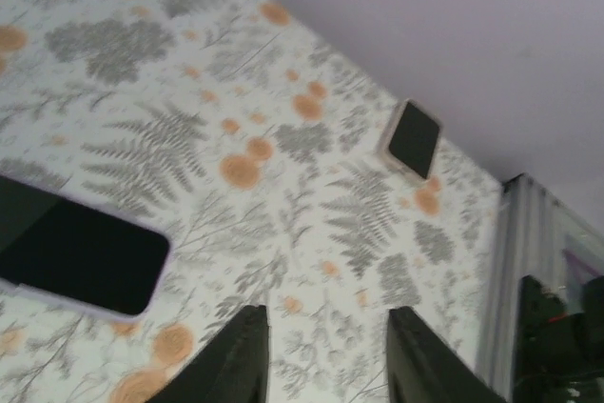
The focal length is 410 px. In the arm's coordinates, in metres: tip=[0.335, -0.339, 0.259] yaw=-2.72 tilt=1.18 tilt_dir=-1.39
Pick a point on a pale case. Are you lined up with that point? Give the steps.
Pale case: at (40, 242)
Going straight down, the gripper lands: below the image
Offset right in the image ≈ -0.102 m
Offset up in the image ≈ 0.112 m
Image right, in the arm's axes = (cos(yaw), sin(yaw)) = (cos(-2.72), sin(-2.72)) = (-0.912, -0.409)
Image up, in the arm's axes = (-sin(yaw), cos(yaw)) = (0.409, -0.912)
Move = offset right × image right + offset up × image up = -0.102 × (-0.912, -0.409) + 0.112 × (0.409, -0.912) = (0.139, -0.060) m
New position = tip + move = (0.335, -0.339) + (0.139, -0.060) = (0.474, -0.399) m
Distance to move = √(0.139² + (-0.060)²) = 0.151 m
Lined up (within 0.02 m)? 0.151 ≥ 0.02, so no
